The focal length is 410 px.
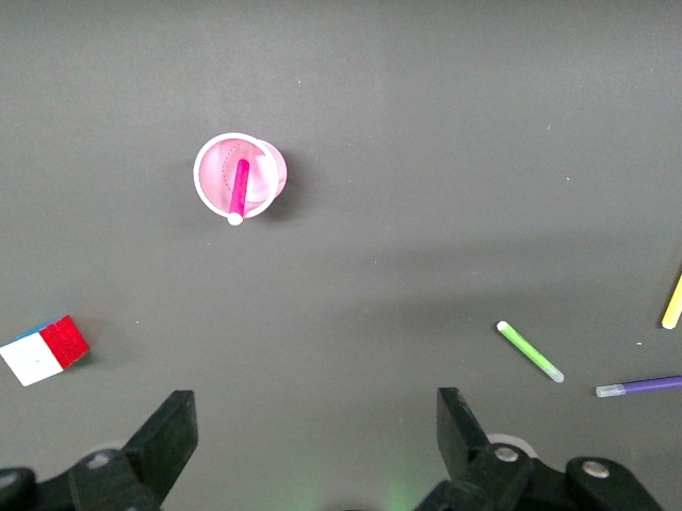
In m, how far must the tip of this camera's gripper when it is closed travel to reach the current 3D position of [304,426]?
0.505

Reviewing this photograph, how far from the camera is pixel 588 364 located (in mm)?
607

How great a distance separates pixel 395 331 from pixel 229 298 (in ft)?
0.782

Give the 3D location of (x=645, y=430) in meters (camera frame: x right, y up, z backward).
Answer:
(0.468, -0.265, -0.636)

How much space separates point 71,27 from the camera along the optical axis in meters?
0.485

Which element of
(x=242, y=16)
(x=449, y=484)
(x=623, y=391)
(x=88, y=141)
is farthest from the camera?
(x=623, y=391)

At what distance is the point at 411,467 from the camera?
0.649m

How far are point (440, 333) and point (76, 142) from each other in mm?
546

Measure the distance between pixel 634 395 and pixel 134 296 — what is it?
74.9 centimetres

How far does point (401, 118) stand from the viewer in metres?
0.516

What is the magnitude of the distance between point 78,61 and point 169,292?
30.6cm

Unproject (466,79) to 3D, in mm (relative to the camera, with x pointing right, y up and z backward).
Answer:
(150, 222, -504)

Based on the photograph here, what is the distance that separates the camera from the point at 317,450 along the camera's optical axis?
640 millimetres

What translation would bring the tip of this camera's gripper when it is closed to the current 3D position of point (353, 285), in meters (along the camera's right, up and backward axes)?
(0.023, 0.027, -0.407)

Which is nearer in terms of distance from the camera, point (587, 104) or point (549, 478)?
point (549, 478)

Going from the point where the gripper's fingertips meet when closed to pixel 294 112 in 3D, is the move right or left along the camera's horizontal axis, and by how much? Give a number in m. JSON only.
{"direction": "left", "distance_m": 0.051}

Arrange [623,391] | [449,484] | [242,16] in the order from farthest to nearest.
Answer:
1. [623,391]
2. [242,16]
3. [449,484]

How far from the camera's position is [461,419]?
4.89 inches

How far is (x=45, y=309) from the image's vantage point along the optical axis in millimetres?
575

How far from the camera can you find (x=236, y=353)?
1.956 ft

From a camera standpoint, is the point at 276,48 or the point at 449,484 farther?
the point at 276,48

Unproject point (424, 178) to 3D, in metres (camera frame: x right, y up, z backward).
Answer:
(0.104, 0.106, -0.535)

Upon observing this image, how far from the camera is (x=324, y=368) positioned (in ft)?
1.980

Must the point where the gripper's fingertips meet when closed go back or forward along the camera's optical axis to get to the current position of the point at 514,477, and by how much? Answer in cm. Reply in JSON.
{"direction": "back", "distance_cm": 6.9}

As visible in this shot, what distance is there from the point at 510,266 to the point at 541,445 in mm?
302

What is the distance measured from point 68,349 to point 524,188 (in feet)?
2.126

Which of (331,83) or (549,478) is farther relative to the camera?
(331,83)
